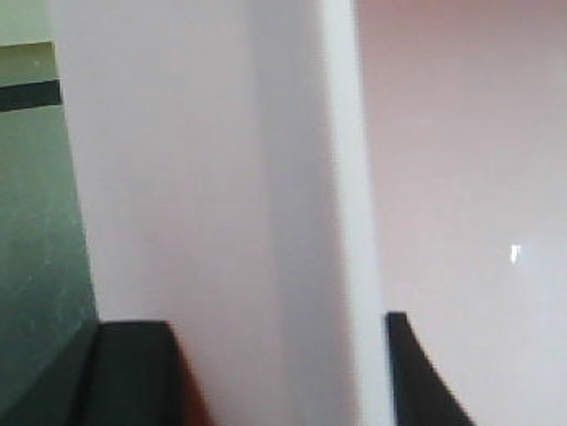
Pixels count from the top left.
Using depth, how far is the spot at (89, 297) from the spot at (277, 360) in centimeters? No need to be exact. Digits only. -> 29
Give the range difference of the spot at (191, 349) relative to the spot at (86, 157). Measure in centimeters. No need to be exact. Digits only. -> -6
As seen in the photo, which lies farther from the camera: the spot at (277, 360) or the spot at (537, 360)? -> spot at (537, 360)
